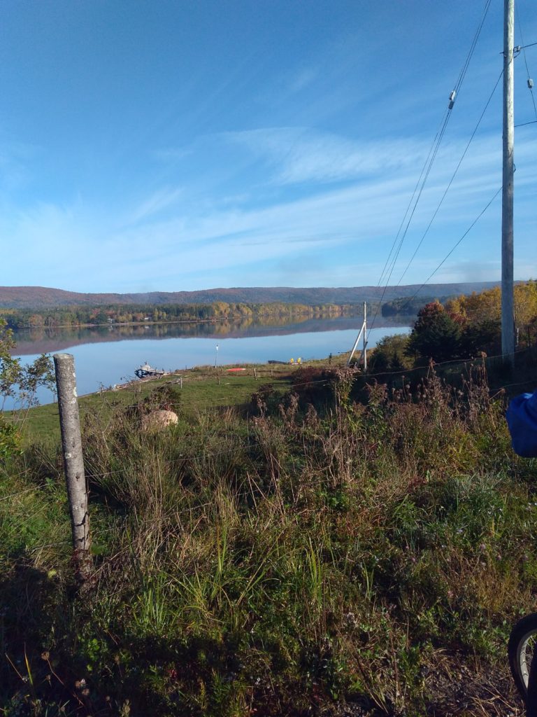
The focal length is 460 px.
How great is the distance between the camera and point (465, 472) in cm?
444

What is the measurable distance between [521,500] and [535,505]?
15 cm

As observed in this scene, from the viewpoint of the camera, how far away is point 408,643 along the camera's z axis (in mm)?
2408

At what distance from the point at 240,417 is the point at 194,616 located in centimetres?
506

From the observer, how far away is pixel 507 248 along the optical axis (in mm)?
11750

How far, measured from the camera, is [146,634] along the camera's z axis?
2.29m

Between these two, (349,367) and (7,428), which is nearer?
(7,428)

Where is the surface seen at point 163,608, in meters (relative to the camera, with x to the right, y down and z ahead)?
(-0.57, 1.34, 2.47)

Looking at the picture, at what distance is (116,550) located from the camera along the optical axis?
3.08m

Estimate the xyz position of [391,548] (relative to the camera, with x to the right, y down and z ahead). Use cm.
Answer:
(83, 128, 309)

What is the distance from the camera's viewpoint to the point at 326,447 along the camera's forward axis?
4070mm

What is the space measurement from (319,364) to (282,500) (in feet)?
134

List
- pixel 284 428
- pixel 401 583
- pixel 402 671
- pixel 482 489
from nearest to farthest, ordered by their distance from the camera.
pixel 402 671
pixel 401 583
pixel 482 489
pixel 284 428

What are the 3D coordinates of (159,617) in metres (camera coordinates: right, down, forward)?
(-0.57, 1.36, 2.41)

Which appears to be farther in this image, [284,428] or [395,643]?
[284,428]

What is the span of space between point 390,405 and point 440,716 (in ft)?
12.1

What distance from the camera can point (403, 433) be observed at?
189 inches

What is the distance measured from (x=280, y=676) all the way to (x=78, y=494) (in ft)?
5.16

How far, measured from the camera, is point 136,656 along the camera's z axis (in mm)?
2246

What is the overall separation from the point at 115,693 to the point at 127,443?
3.23 meters

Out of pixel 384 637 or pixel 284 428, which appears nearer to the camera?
pixel 384 637

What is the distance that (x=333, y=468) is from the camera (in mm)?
3941

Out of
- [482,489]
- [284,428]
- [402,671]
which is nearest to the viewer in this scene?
[402,671]
